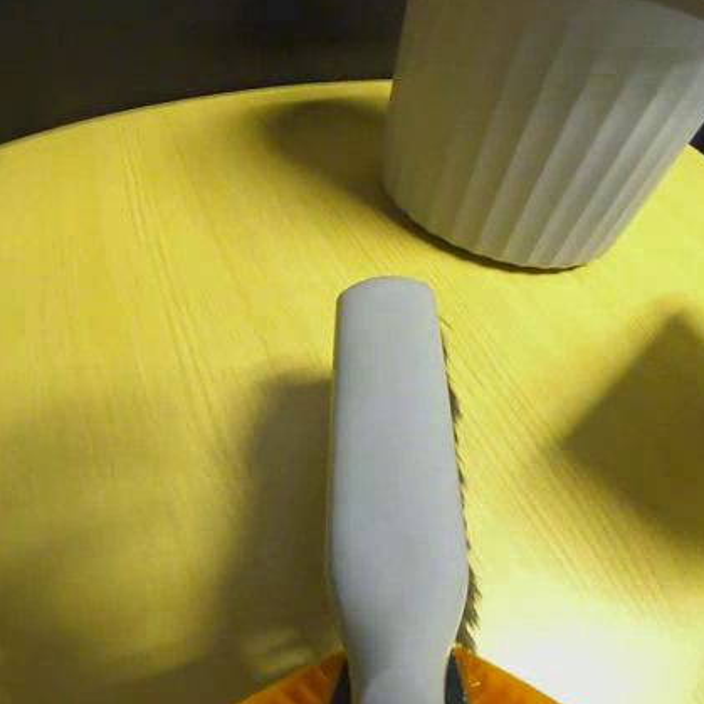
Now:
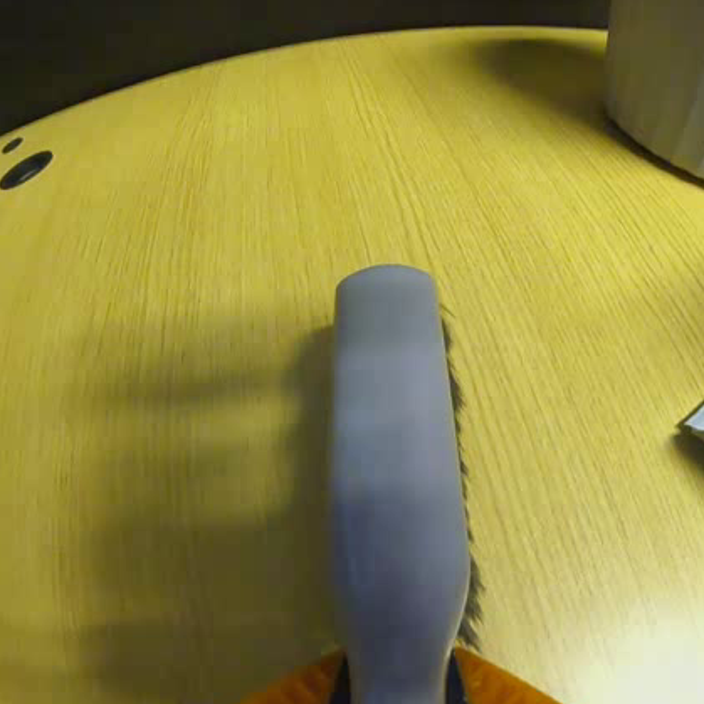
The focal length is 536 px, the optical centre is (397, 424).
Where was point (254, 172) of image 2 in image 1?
[26, 292]
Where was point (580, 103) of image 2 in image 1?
[356, 178]
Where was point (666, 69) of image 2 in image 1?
[449, 142]
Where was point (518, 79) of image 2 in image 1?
[295, 153]
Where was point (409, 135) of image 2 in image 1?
[179, 234]
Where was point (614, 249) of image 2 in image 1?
hidden
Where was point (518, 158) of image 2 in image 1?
[292, 253]
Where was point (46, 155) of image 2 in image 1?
out of view
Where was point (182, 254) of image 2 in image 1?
out of view
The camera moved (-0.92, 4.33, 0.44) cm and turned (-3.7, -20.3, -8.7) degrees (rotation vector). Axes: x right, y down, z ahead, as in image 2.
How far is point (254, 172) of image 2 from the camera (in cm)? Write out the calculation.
In image 1: (26, 292)
Lens distortion: too large to triangulate
Depth ≈ 25.4 cm
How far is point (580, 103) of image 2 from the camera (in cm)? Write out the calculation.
In image 1: (356, 178)
Lens distortion: too large to triangulate
Depth ≈ 27.5 cm
